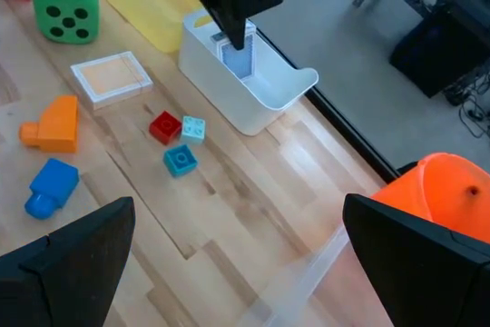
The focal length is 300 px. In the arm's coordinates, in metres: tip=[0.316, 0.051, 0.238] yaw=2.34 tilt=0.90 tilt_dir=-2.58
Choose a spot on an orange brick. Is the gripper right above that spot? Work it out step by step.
Orange brick: pixel (50, 134)
Where the gripper would land: (169, 289)
Gap right in the image ~ -0.151 m
Gap up in the image ~ 0.150 m
Image right, in the arm's axes = (cos(yaw), sin(yaw)) = (cos(2.34), sin(2.34)) = (-0.696, 0.718)
Image up, in the arm's axes = (-sin(yaw), cos(yaw)) = (-0.718, -0.696)
Move = gap right * image right + gap up * image up = -0.151 * (-0.696, 0.718) + 0.150 * (-0.718, -0.696) = (-0.003, -0.213) m
Goal = tip + move = (0.316, 0.051) + (-0.003, -0.213) = (0.313, -0.162) m
Distance to move = sqrt((-0.003)**2 + (-0.213)**2) = 0.213 m
Lined up (within 0.02 m)? 0.213 >= 0.02, so no
